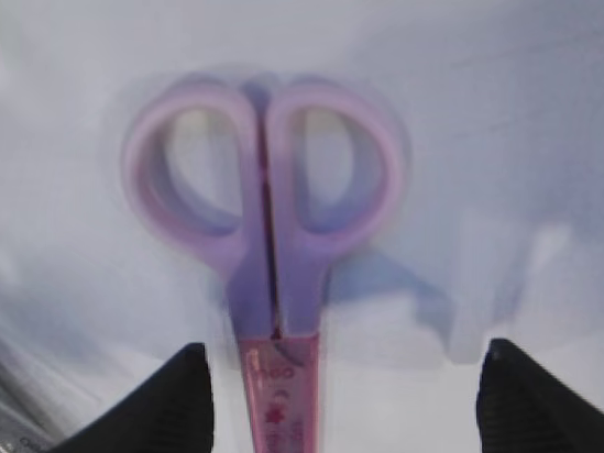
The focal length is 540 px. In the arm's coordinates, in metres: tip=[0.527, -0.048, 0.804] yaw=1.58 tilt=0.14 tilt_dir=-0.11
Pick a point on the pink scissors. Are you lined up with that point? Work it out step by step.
Pink scissors: at (271, 286)
Going straight down, the gripper lands at: (342, 333)
Offset right in the picture ≈ -0.016 m
Offset up in the picture ≈ 0.017 m
Picture right, in the arm's axes = (cos(yaw), sin(yaw)) = (cos(1.58), sin(1.58)) = (-0.009, 1.000)
Picture up, in the arm's axes = (-sin(yaw), cos(yaw)) = (-1.000, -0.009)
Move = offset right * picture right + offset up * picture up = -0.016 * (-0.009, 1.000) + 0.017 * (-1.000, -0.009) = (-0.017, -0.016) m
New position = tip + move = (0.527, -0.048) + (-0.017, -0.016) = (0.510, -0.064) m
Length of the move = sqrt((-0.017)^2 + (-0.016)^2) = 0.023 m
Lined up (within 0.02 m)? 0.023 >= 0.02, so no
